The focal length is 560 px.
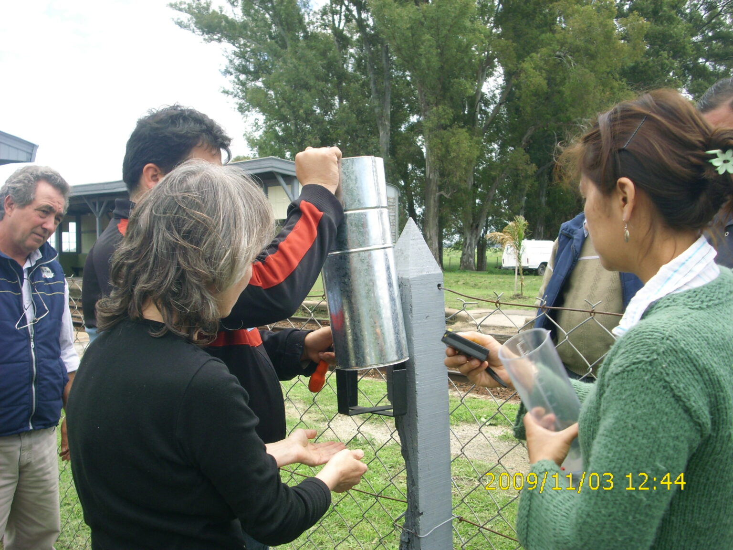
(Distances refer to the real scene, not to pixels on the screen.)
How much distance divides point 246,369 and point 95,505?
1.63 ft

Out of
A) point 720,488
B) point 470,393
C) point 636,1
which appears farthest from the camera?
point 636,1

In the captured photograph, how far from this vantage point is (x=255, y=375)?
5.29ft

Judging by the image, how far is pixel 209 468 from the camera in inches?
46.3

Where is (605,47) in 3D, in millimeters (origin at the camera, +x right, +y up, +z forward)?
(10146, 9640, 23734)

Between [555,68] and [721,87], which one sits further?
[555,68]

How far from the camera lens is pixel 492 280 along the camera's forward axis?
20.9m

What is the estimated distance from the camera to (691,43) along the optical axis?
94.3 ft

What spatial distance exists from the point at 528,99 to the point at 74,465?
89.7 ft

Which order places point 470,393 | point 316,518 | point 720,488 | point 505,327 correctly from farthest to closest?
point 505,327, point 470,393, point 316,518, point 720,488

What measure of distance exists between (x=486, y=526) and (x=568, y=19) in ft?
85.5

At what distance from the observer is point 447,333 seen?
1.51 m

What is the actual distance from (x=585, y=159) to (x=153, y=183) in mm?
1297

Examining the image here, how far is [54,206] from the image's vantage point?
2932 millimetres

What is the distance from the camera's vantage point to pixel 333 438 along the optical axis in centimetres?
461

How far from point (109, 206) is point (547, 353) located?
2362cm

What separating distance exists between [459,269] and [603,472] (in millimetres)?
28744

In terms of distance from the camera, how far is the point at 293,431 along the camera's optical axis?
160cm

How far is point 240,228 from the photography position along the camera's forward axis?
1273mm

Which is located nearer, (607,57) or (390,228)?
(390,228)

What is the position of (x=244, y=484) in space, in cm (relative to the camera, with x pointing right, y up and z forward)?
(-26, -45, 120)

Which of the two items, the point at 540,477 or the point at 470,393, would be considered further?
the point at 470,393

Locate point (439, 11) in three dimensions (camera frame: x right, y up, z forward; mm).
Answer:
(3024, 10937, 23266)
